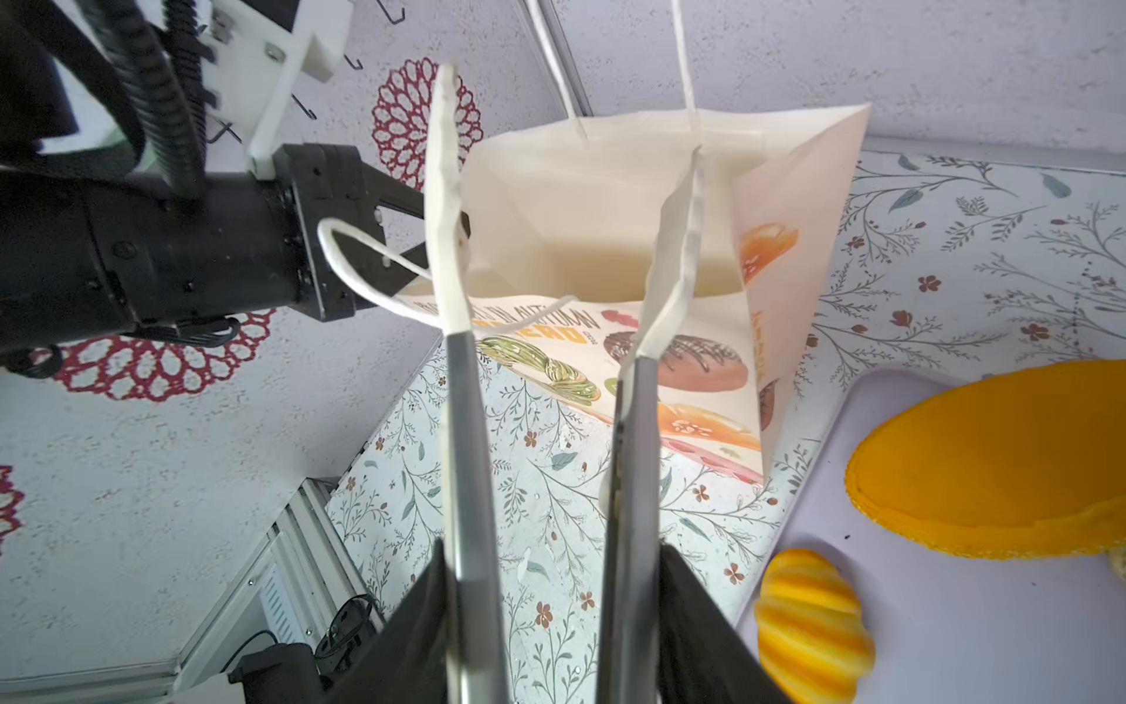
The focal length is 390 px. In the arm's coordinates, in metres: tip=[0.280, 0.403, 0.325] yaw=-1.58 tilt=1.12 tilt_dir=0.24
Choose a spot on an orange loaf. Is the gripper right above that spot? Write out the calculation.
Orange loaf: at (987, 457)
Where the gripper would land: (555, 567)
Error right in the picture: about 0.179 m
Error up in the picture: about 0.068 m
Picture right, in the arm's axes = (cos(yaw), sin(yaw)) = (cos(-1.58), sin(-1.58)) = (-0.009, -1.000)
Picture up, in the arm's axes = (-sin(yaw), cos(yaw)) = (1.000, -0.009)
Move = error right * picture right + error up * picture up = 0.179 * (-0.009, -1.000) + 0.068 * (1.000, -0.009) = (0.066, -0.180) m
Target = tip + move = (0.280, 0.403) + (0.066, -0.180) = (0.346, 0.223) m
Length of the move = sqrt(0.066^2 + (-0.180)^2) = 0.192 m
Lined up (within 0.02 m)? 0.192 >= 0.02, so no
